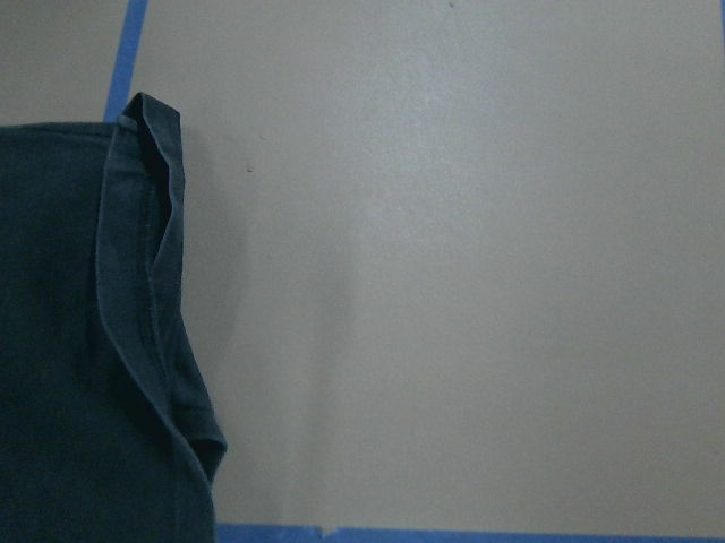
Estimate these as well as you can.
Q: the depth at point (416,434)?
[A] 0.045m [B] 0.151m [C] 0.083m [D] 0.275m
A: [D]
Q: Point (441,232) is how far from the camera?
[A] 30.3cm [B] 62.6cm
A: [A]
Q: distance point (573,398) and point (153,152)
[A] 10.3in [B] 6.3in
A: [A]
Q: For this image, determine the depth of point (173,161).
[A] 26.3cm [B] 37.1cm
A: [A]
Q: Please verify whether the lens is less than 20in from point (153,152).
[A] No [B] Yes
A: [B]
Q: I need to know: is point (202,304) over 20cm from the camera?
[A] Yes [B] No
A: [A]
